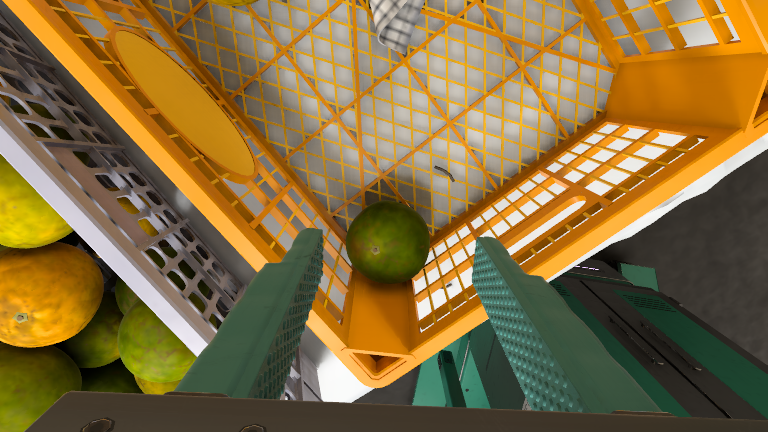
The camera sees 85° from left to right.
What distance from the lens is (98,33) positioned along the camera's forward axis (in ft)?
1.057

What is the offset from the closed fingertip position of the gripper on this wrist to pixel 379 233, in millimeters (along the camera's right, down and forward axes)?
(-10, -7, 95)

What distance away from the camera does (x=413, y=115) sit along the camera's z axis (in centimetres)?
33.9

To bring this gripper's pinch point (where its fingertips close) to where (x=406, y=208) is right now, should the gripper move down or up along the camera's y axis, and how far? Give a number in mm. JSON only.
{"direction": "up", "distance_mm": 25}

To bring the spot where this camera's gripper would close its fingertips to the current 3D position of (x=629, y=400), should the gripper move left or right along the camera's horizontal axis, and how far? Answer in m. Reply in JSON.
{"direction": "right", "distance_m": 0.048}

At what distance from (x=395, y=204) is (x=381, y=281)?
0.192ft

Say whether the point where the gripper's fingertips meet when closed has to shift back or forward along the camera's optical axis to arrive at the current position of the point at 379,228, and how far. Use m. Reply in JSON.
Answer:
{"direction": "forward", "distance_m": 0.096}

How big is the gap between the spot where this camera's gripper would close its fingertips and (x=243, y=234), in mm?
90

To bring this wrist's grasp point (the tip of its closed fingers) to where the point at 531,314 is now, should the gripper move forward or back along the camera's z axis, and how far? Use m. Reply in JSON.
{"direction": "back", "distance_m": 0.075}

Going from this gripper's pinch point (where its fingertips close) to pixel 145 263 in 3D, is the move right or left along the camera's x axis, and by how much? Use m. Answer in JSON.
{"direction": "left", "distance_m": 0.136}

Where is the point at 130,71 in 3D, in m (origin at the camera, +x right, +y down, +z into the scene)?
(-0.144, -0.082, 0.241)

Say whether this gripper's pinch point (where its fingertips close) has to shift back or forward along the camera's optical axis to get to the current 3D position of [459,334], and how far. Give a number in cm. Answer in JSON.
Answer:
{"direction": "forward", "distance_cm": 4.5}

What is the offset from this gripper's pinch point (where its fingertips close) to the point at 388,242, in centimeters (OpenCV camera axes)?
(-0.4, -0.1, 9.3)

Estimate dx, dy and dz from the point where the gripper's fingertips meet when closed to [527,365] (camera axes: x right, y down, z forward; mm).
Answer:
(36, 26, -79)

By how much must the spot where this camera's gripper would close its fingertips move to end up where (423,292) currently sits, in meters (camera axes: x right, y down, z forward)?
(0.021, 0.036, 0.098)

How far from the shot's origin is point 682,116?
25.8 cm

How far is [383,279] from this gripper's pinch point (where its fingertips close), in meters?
0.109

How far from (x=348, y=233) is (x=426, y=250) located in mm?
60

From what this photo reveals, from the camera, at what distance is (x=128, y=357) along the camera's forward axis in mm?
260

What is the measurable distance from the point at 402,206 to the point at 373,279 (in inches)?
2.32
